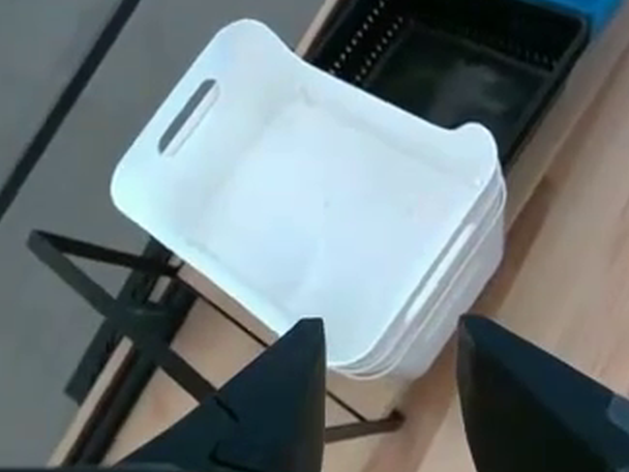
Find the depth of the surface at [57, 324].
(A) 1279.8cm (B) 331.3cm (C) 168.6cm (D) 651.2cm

C

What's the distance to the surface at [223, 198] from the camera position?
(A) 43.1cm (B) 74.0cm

A

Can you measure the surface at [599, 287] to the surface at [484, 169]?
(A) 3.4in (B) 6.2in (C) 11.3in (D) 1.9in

B

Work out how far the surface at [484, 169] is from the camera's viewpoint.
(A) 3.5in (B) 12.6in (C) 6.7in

B

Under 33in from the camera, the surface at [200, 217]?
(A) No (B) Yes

B

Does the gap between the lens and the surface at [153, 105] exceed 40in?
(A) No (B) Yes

B

